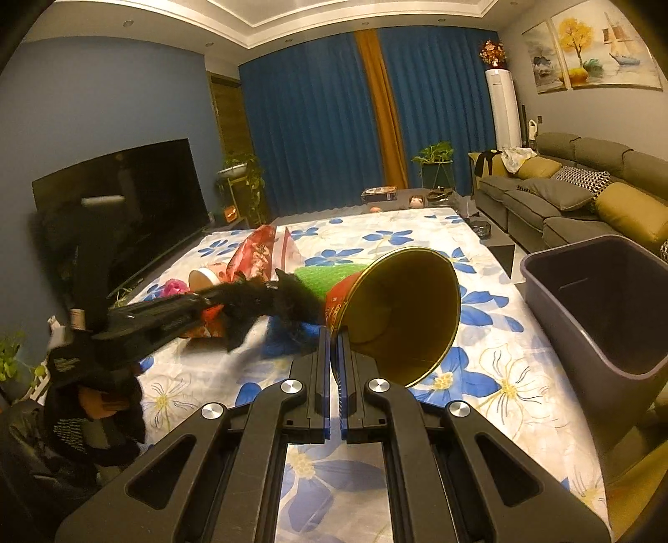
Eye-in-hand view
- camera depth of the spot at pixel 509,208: 1.534 meters
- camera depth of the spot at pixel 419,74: 2.311 meters
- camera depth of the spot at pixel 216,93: 2.244 meters
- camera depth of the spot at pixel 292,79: 2.581 meters
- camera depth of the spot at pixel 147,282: 1.270 meters
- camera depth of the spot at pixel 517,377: 0.171 meters
